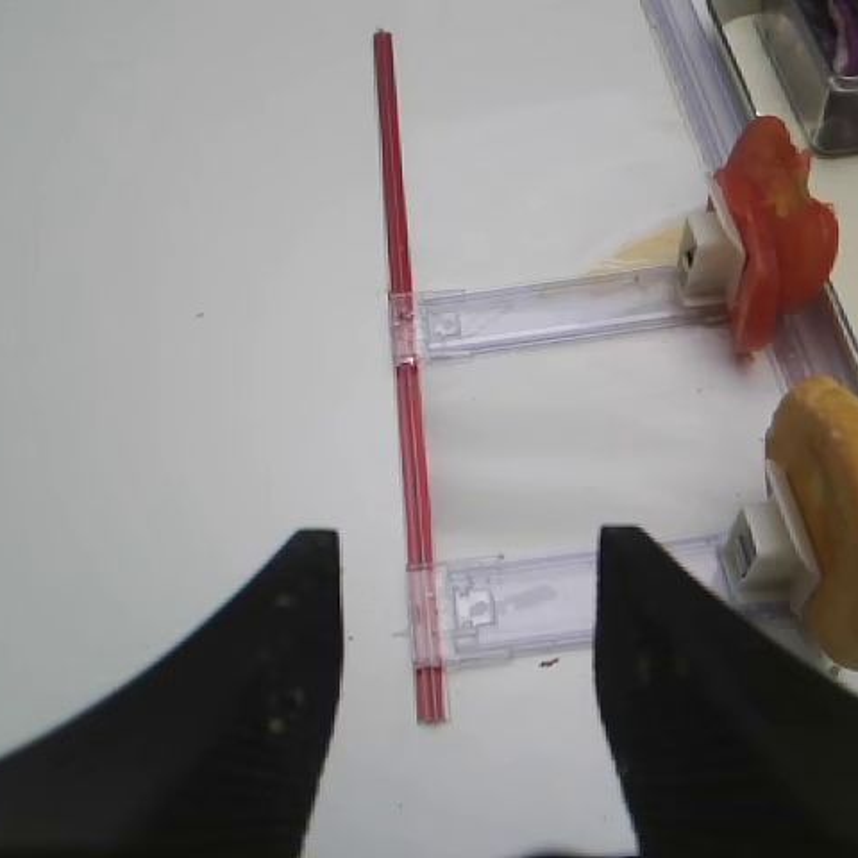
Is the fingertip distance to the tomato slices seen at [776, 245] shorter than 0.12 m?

no

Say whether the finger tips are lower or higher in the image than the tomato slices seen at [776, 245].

lower

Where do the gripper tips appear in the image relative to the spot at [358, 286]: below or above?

below

